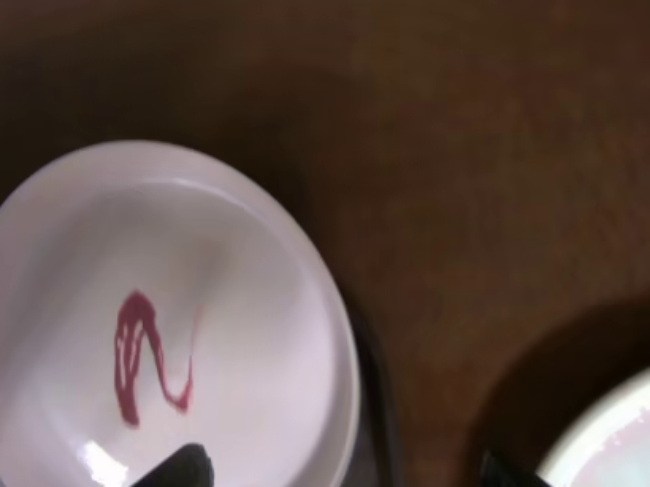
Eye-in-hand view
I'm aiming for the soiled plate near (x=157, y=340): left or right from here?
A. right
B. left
B
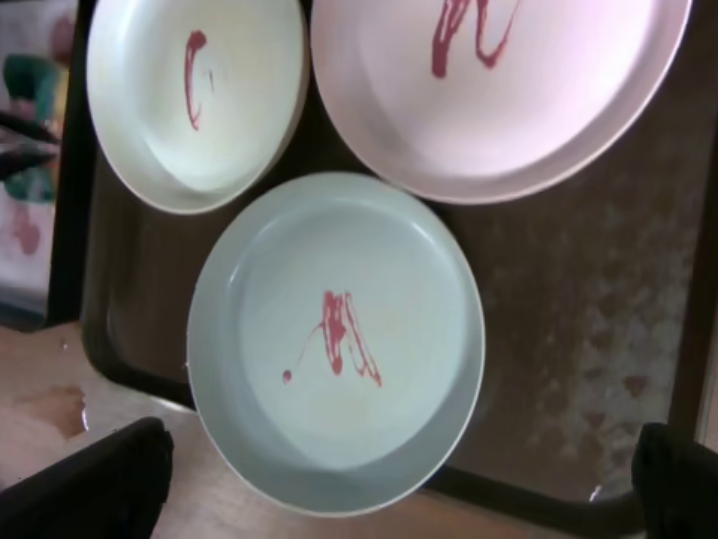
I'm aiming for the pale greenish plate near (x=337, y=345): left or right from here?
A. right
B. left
B
